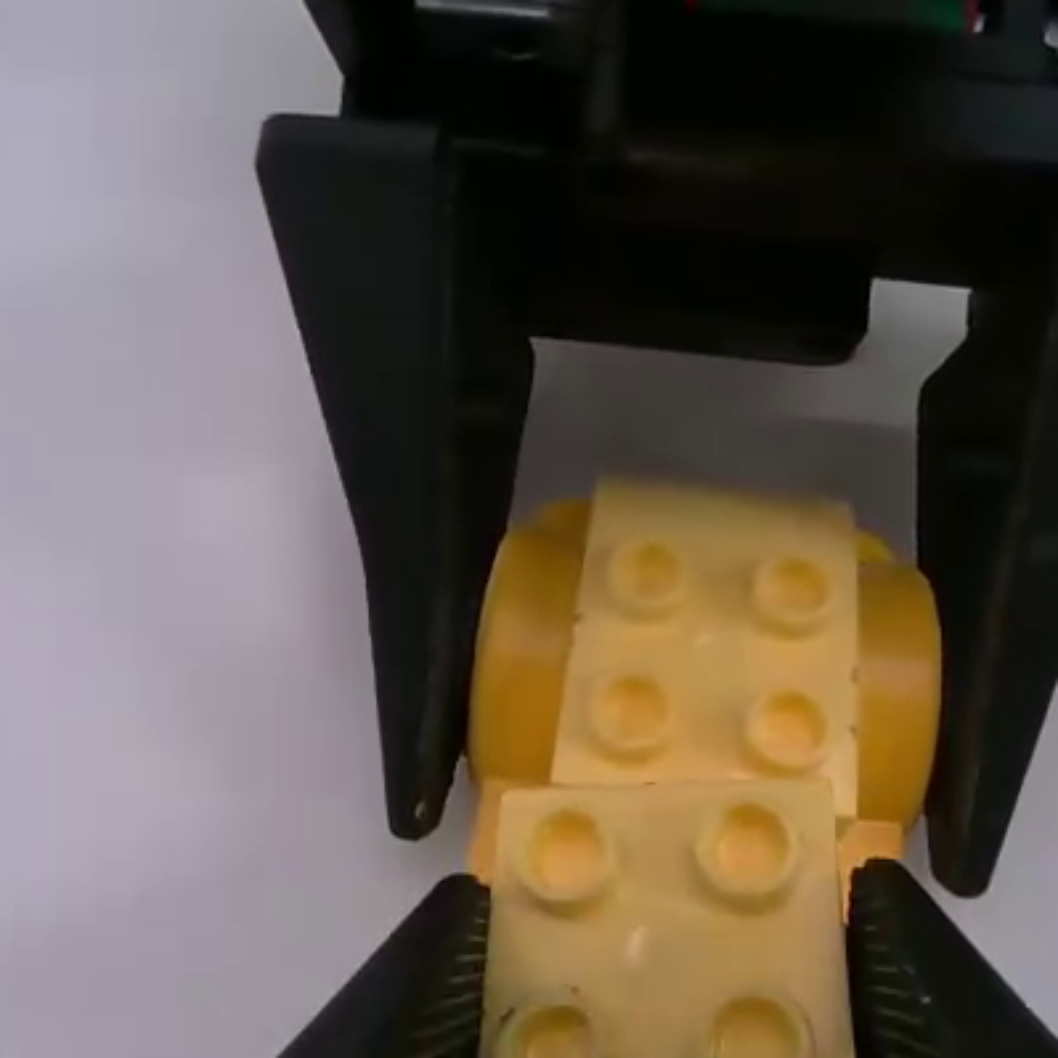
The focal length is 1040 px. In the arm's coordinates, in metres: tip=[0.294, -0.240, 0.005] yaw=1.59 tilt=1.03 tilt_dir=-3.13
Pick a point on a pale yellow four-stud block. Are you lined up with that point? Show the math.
Pale yellow four-stud block: pixel (661, 966)
Going straight down, the gripper lands at: (672, 926)
Gap right in the picture ≈ -0.001 m
Gap up in the picture ≈ -0.004 m
Picture right, in the arm's axes = (cos(yaw), sin(yaw)) = (cos(1.59), sin(1.59)) = (-0.019, 1.000)
Picture up, in the arm's axes = (-sin(yaw), cos(yaw)) = (-1.000, -0.019)
Move = gap right × picture right + gap up × picture up = -0.001 × (-0.019, 1.000) + (-0.004) × (-1.000, -0.019) = (0.004, -0.001) m
New position = tip + move = (0.294, -0.240) + (0.004, -0.001) = (0.298, -0.241) m
Distance to move = √(0.004² + (-0.001)²) = 0.004 m
Lined up (within 0.02 m)? 0.004 < 0.02, so yes
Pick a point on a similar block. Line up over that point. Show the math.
Similar block: pixel (706, 619)
Going straight down, the gripper lands at: (672, 926)
Gap right in the picture ≈ 0.005 m
Gap up in the picture ≈ 0.034 m
Picture right, in the arm's axes = (cos(yaw), sin(yaw)) = (cos(1.59), sin(1.59)) = (-0.019, 1.000)
Picture up, in the arm's axes = (-sin(yaw), cos(yaw)) = (-1.000, -0.019)
Move = gap right × picture right + gap up × picture up = 0.005 × (-0.019, 1.000) + 0.034 × (-1.000, -0.019) = (-0.034, 0.004) m
New position = tip + move = (0.294, -0.240) + (-0.034, 0.004) = (0.260, -0.236) m
Distance to move = √((-0.034)² + 0.004²) = 0.034 m
Lined up already (within 0.02 m)? 0.034 ≥ 0.02, so no
